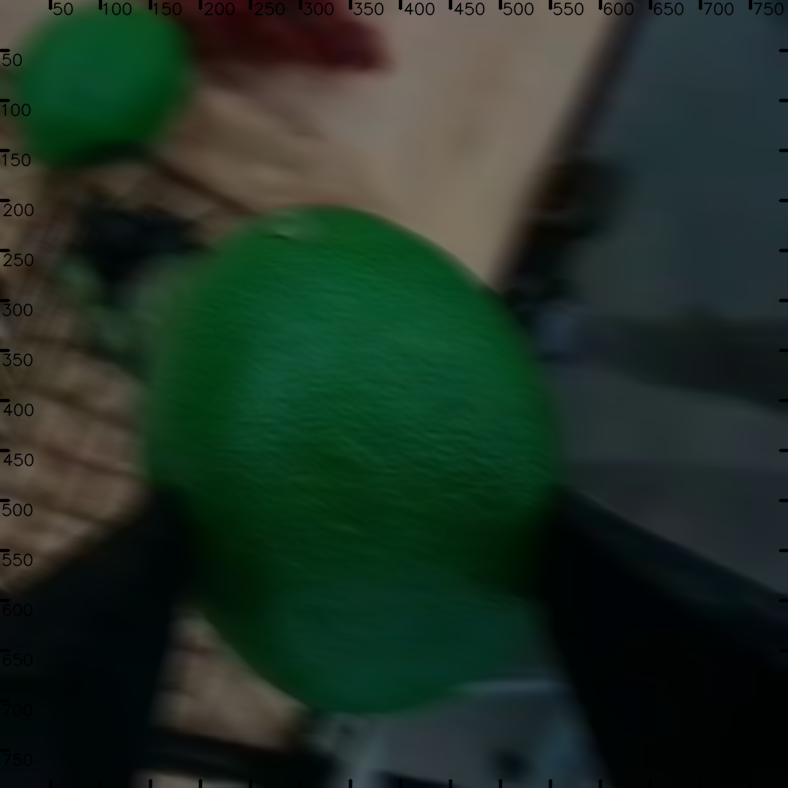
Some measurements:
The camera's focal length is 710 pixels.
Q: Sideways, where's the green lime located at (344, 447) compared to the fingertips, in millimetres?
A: 4 millimetres left
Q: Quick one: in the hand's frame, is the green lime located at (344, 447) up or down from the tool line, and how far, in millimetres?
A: 18 millimetres up
